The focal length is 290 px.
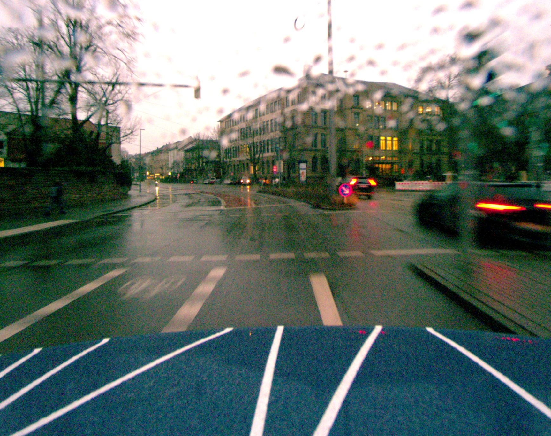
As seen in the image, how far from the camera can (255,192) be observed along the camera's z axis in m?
33.4

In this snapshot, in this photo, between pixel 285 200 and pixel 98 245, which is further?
pixel 285 200

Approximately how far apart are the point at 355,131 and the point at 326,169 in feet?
32.4

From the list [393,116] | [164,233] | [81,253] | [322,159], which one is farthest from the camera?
[393,116]

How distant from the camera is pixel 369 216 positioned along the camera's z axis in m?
11.9

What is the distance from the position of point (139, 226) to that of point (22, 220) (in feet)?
21.9

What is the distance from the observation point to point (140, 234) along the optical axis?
987 centimetres

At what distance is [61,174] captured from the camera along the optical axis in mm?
17554

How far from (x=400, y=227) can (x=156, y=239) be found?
25.3 ft

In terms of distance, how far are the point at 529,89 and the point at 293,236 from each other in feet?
177

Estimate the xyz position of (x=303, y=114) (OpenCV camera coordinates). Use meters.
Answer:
(5.34, -19.68, 53.39)

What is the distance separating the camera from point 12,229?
11568mm

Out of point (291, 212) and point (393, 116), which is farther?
point (393, 116)

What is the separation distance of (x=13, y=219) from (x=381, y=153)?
60099 mm

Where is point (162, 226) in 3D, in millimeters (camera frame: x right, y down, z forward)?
(-4276, 291, 11292)

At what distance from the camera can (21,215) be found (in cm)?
1510

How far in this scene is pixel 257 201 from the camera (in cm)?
2116

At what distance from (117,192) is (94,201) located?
4.21 metres

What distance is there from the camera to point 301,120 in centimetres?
5439

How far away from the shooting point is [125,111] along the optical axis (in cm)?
3140

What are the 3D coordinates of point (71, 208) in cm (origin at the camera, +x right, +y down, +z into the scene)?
(-1259, -63, 1833)

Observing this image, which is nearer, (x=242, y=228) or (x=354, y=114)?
(x=242, y=228)

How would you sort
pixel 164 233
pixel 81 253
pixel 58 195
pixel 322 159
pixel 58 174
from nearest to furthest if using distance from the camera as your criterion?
pixel 81 253
pixel 164 233
pixel 58 195
pixel 58 174
pixel 322 159
